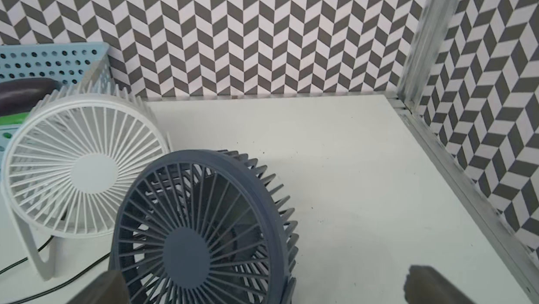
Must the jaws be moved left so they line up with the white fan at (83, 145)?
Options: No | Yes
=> Yes
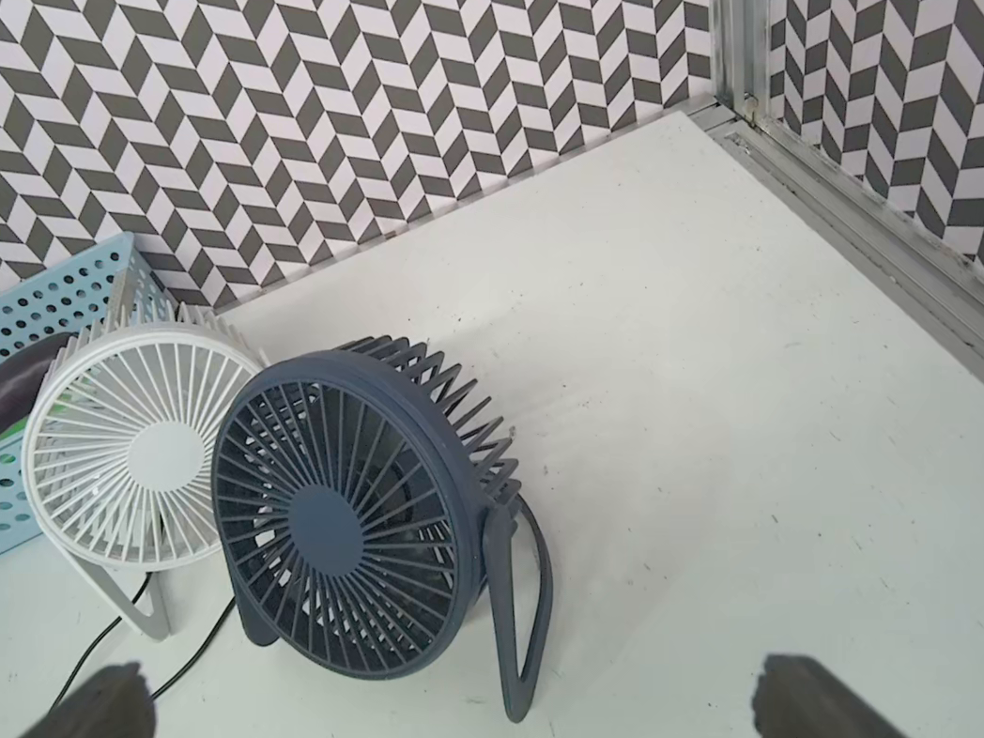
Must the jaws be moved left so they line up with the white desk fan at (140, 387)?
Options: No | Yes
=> Yes
